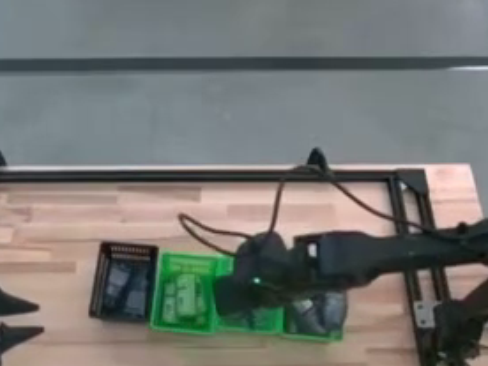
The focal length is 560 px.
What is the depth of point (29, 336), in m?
0.797
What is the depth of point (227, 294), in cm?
84.8
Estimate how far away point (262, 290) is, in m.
0.863
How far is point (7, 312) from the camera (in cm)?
82.3
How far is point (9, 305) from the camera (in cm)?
81.2
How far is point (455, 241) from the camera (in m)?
0.677
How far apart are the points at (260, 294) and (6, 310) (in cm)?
38.2
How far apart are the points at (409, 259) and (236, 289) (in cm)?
25.9
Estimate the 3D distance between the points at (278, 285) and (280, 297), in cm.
6.3
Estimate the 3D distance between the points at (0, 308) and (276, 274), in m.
0.395
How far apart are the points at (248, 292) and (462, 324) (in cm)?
33.6
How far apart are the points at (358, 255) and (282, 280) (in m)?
0.106
